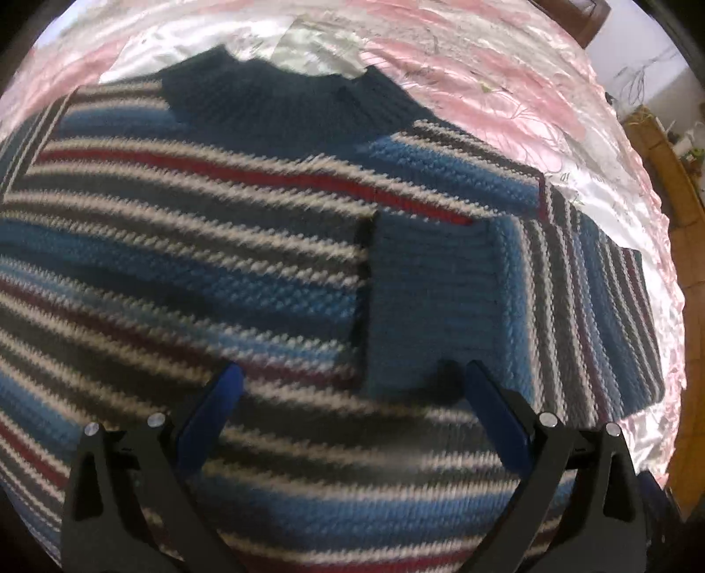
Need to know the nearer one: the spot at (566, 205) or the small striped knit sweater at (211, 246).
the small striped knit sweater at (211, 246)

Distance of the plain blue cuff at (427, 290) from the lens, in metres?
roughly 0.125 m

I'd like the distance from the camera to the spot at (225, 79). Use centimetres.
roughly 12.8 cm

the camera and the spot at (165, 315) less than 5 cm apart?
no

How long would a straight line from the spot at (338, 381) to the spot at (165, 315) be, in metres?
roughly 0.083 m

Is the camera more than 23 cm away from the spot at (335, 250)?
no

